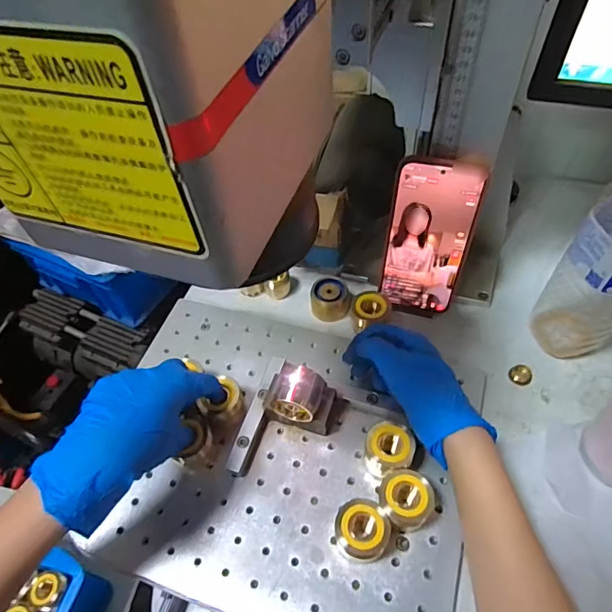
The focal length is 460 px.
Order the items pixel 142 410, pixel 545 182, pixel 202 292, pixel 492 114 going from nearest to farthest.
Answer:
1. pixel 142 410
2. pixel 492 114
3. pixel 202 292
4. pixel 545 182

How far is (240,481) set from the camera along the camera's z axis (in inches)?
15.56

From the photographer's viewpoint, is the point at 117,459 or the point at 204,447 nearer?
the point at 117,459

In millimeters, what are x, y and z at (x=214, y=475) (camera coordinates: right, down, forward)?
(-82, 153, 399)

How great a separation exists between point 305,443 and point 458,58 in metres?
0.332

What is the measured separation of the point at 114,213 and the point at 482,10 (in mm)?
295

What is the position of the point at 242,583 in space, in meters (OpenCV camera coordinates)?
(-0.050, 0.219, 0.346)

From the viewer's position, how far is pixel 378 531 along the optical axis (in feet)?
1.089

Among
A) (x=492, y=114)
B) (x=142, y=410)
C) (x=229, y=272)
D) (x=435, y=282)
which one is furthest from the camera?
(x=435, y=282)

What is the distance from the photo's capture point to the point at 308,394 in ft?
1.282

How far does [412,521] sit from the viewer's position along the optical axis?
353mm

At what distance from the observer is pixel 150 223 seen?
147 millimetres

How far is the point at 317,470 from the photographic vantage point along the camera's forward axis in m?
0.396

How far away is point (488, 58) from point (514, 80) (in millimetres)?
27

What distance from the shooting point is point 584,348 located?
45.5 centimetres

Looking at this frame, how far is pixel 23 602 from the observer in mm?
507

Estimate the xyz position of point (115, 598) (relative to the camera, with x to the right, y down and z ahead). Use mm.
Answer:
(-257, 394, 587)

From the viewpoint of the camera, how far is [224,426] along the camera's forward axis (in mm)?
424

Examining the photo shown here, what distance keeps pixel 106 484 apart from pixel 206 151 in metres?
0.234

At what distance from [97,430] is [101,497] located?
0.136 feet

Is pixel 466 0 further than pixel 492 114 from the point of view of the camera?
No

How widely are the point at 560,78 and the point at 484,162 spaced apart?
0.076 m

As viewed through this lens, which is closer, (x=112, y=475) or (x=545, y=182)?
(x=112, y=475)
